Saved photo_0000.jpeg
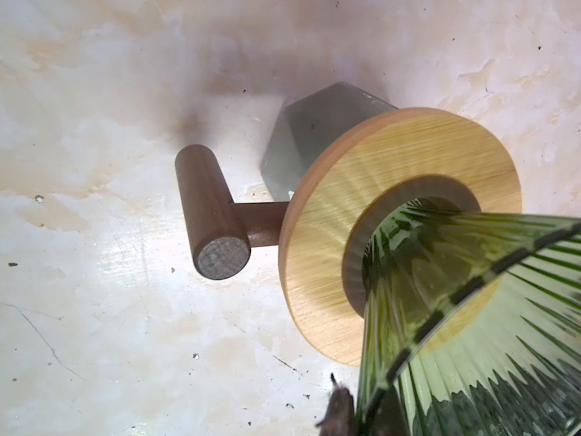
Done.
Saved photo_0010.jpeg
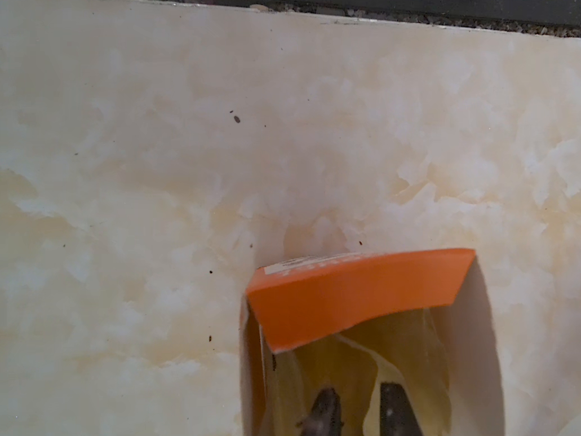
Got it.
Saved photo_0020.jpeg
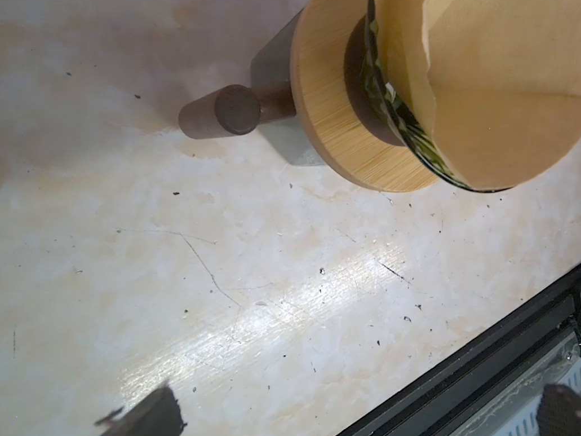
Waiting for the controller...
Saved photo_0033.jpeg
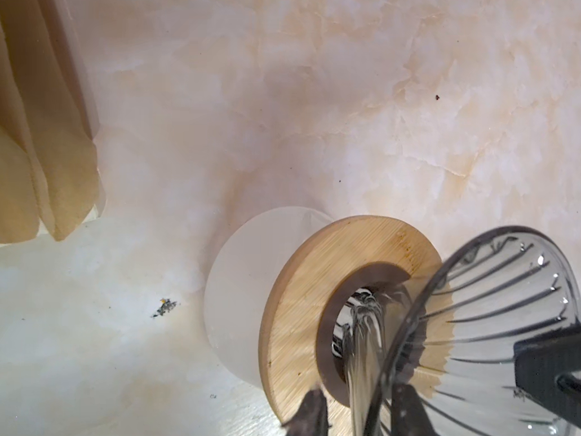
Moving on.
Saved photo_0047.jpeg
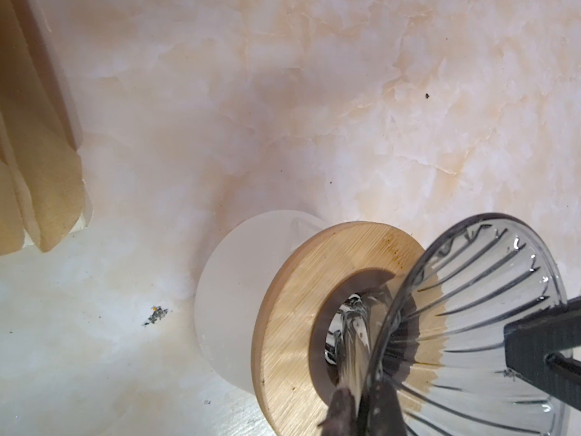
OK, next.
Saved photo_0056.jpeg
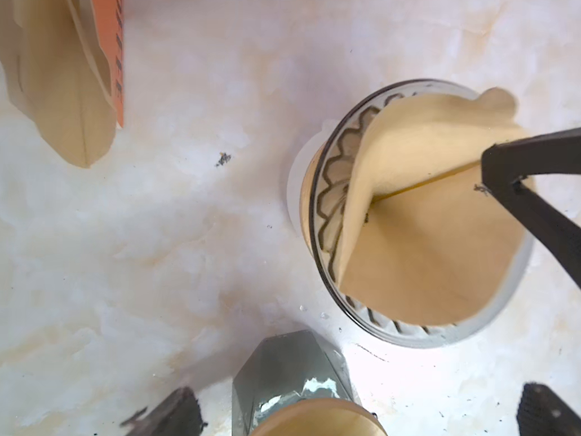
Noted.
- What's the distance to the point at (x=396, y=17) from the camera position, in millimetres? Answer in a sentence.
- I'd say 303 millimeters.
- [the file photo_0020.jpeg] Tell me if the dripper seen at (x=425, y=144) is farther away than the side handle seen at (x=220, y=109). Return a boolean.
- false
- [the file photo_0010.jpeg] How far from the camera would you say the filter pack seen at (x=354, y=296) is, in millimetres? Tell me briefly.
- Approximately 81 millimeters.
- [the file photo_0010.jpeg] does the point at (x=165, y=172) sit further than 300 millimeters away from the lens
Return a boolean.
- false
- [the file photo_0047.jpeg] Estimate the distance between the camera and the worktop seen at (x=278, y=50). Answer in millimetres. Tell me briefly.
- Somewhere near 249 millimeters.
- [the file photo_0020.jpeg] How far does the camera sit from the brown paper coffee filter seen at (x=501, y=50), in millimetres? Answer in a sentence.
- It's about 143 millimeters away.
